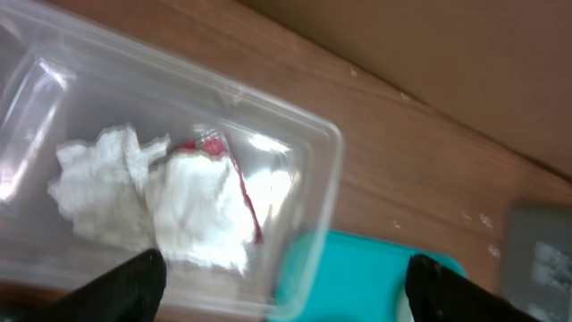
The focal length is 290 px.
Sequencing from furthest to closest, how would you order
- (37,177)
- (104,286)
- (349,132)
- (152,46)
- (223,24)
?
1. (349,132)
2. (223,24)
3. (152,46)
4. (37,177)
5. (104,286)

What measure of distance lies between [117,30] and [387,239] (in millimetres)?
433

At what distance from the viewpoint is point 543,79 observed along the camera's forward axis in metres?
0.323

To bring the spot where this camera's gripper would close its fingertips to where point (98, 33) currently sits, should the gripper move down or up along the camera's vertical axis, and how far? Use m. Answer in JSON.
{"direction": "up", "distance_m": 0.134}

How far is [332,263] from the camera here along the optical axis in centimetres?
38.3

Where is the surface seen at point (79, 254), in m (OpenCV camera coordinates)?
(-0.212, 0.093, 0.291)

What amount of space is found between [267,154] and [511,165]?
0.459m

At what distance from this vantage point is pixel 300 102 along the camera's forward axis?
0.388 metres

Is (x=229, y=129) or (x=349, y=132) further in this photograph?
(x=349, y=132)

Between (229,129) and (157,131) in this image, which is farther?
(229,129)

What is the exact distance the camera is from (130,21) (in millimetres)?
326

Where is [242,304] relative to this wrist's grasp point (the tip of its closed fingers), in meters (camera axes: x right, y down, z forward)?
(-0.038, 0.091, 0.159)

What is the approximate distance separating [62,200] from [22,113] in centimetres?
9.6

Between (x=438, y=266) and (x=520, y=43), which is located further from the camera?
(x=520, y=43)

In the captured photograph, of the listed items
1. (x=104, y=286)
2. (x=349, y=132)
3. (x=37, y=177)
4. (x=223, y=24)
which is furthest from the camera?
(x=349, y=132)

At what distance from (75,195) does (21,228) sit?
6.0 centimetres

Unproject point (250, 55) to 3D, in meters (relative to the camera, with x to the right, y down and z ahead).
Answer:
(-0.047, -0.136, 0.370)

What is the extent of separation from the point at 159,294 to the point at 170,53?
1.024 feet

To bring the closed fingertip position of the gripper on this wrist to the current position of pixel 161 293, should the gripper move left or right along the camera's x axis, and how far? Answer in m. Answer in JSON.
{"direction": "left", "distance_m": 0.040}

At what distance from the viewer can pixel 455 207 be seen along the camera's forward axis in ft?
1.536

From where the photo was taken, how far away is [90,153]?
0.286 metres

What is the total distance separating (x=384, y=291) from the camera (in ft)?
1.340

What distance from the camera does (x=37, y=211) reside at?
0.918ft

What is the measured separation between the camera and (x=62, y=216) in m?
0.286

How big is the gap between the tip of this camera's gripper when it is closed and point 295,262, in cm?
25.9

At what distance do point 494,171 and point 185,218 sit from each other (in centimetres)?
51.6

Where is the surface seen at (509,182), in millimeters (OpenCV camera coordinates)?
(399, 37, 516)
